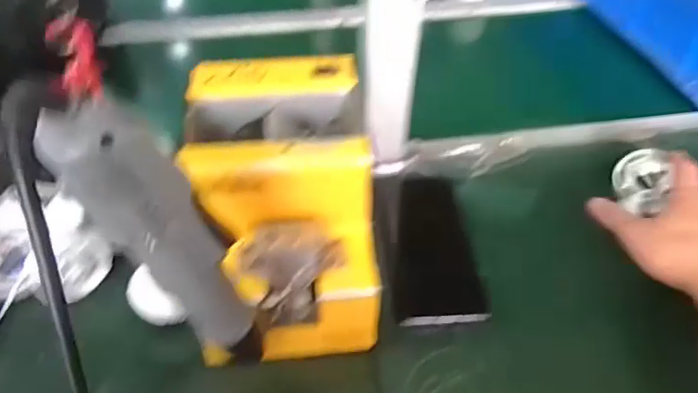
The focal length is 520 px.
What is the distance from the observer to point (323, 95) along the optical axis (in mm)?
391

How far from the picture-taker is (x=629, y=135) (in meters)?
0.546

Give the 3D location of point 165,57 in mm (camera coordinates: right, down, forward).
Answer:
(-307, -232, 872)

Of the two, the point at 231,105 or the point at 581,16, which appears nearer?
the point at 231,105

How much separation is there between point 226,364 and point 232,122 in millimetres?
177

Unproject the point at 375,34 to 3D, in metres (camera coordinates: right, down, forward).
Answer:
(0.022, -0.136, 0.438)

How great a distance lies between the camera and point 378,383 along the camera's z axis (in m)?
0.373

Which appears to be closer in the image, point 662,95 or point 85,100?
point 85,100

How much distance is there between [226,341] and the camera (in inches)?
11.84

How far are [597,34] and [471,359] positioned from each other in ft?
1.775

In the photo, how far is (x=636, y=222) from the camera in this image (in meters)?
0.418

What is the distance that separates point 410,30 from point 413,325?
240mm

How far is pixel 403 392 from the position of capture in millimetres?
370

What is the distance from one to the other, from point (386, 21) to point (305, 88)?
9.5 centimetres

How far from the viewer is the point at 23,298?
0.413m

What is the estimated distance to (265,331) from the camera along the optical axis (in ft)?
1.123

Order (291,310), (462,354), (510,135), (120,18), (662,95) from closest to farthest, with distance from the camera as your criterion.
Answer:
(291,310) < (462,354) < (510,135) < (662,95) < (120,18)

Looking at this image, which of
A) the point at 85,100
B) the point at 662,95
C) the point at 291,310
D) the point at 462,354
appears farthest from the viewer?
the point at 662,95

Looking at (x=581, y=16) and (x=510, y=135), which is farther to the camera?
(x=581, y=16)

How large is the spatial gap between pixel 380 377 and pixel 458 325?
78 mm

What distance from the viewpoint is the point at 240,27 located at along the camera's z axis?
3.094 ft

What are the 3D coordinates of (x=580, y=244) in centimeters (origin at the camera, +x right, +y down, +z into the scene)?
(20.6, 4.3, 46.4)

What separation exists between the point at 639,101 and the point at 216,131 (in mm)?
572
